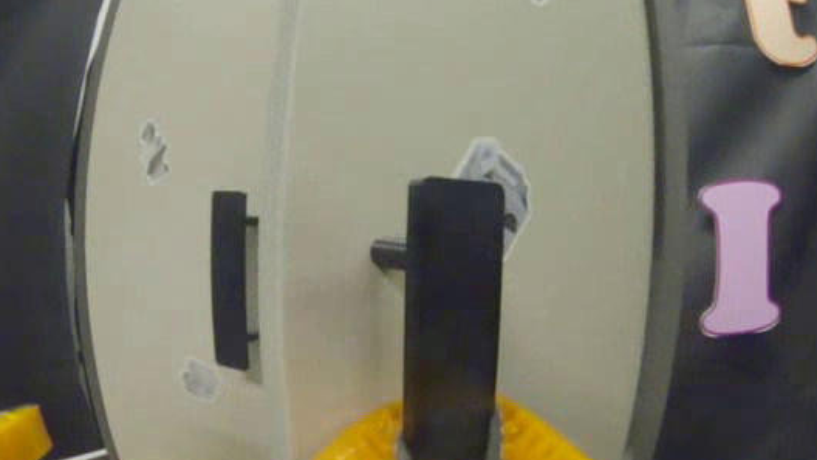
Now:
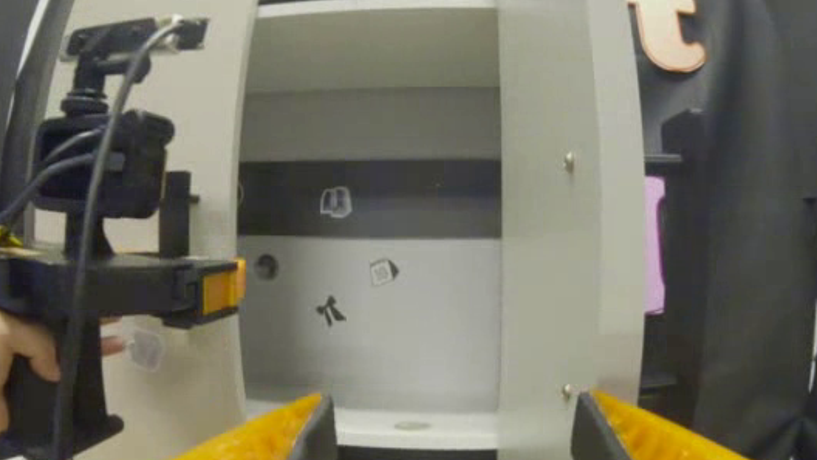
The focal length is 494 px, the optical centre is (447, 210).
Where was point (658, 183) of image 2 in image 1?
[769, 188]
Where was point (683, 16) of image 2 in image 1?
[794, 5]
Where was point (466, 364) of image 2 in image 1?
hidden
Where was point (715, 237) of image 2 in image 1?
out of view
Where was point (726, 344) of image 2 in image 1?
out of view
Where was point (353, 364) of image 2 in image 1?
hidden
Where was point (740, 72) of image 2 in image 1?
out of view
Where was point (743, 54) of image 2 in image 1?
out of view
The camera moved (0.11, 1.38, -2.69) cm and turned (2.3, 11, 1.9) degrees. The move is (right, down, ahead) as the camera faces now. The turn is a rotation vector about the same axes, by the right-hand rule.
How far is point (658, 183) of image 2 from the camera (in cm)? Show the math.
Match in image 1: (769, 188)
Lens distortion: too large to triangulate
Depth by eye ~ 38.6 cm
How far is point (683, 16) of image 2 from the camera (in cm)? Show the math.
Match in image 1: (794, 5)
Lens distortion: too large to triangulate
Depth by eye ~ 40.5 cm
